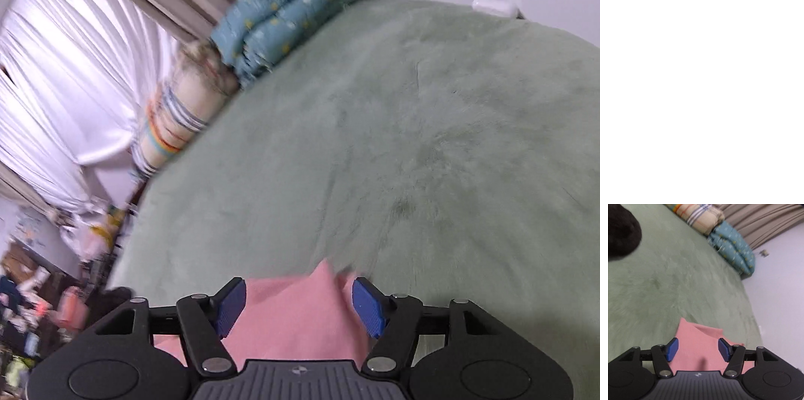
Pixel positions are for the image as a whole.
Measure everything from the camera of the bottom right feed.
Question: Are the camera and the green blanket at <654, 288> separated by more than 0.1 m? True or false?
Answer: True

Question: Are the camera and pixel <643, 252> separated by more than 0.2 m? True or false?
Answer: True

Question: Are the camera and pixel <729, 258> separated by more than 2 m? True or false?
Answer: False

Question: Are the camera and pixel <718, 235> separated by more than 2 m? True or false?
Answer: False

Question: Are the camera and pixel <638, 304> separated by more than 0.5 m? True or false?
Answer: False

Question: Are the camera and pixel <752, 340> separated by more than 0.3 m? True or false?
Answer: True

